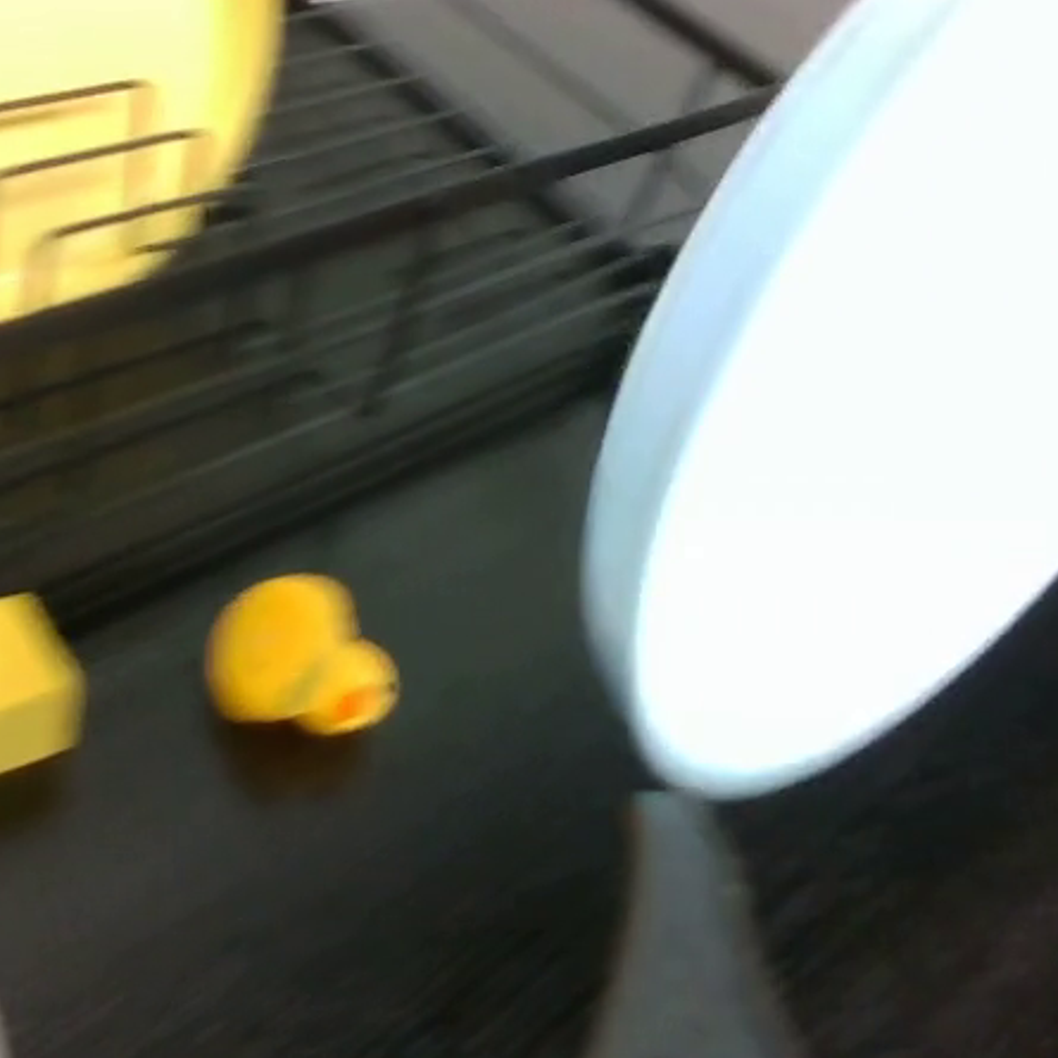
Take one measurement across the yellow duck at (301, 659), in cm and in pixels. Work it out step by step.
Real span ≈ 4.7 cm
Edge pixels: (301, 576), (301, 726)
Span in pixels = 726 − 576 = 150 px
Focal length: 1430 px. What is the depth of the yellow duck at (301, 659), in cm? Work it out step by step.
Distance = focal length × real span / span in pixels = 1430 × 4.7 / 150 = 44.8 cm
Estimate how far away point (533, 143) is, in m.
0.767
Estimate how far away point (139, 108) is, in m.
0.519
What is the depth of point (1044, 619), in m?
0.594
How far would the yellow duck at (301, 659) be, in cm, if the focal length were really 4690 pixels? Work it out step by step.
Distance = focal length × real span / span in pixels = 4690 × 4.7 / 150 = 147.0 cm
